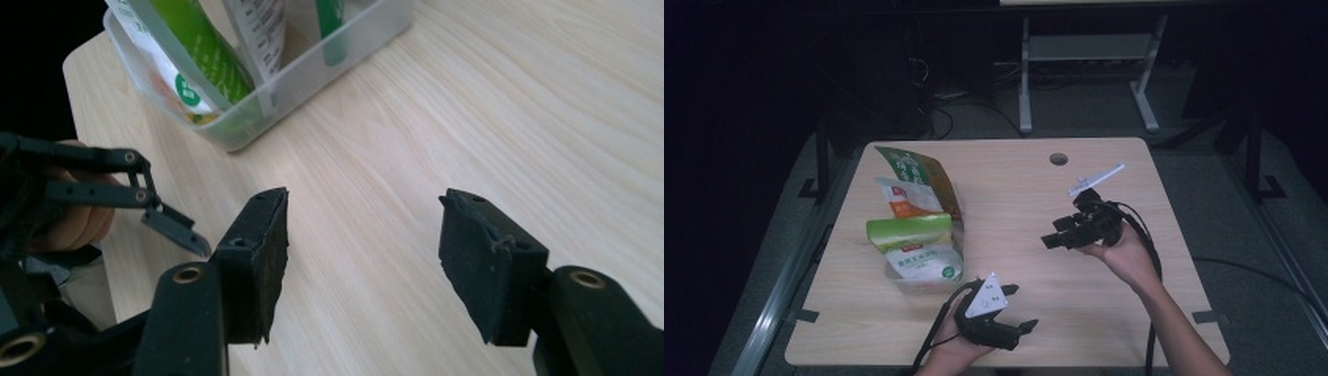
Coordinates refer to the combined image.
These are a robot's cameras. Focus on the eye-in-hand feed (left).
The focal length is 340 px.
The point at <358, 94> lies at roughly 29.4 cm from the camera.
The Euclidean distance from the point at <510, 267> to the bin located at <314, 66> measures 23.8 cm.
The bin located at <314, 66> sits 27.2 cm from the camera.
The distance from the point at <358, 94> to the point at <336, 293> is 16.6 cm.
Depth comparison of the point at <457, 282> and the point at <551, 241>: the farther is the point at <551, 241>.
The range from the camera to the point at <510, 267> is 6.9 cm.
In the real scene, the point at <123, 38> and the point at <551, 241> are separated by 35.2 cm, point to point.
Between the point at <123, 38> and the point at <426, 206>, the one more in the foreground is the point at <426, 206>.
